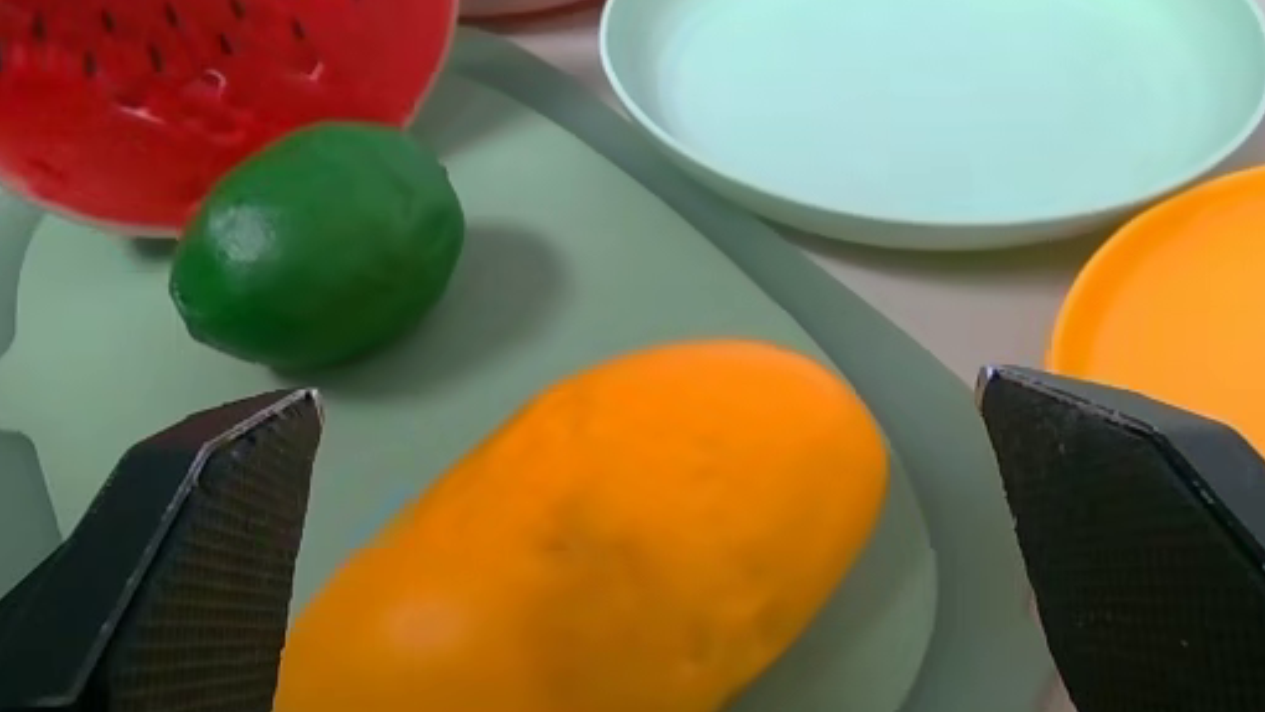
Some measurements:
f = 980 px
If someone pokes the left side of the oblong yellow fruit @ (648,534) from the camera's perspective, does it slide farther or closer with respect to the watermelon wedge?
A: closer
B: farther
B: farther
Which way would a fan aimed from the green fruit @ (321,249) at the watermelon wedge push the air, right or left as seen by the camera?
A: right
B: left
B: left
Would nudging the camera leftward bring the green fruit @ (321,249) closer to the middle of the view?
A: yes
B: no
A: yes
